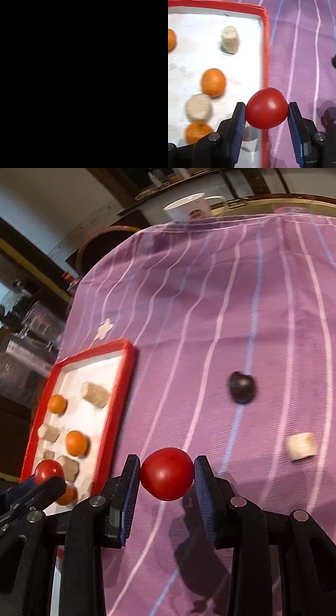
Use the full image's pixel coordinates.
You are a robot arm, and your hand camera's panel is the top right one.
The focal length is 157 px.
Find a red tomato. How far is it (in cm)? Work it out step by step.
Position in the image: (266, 107)
Opposite edges: (247, 122), (284, 97)
Apparent span = √((284 − 247)² + (122 − 97)²) = 45 px
Real span ≈ 3.3 cm
Distance = focal length × real span ÷ apparent span = 157 × 3.3 ÷ 45 = 11.5 cm
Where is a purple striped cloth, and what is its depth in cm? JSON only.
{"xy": [318, 16], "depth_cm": 32.8}
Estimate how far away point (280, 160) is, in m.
0.17
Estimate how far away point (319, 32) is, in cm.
30.2
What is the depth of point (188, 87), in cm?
19.3
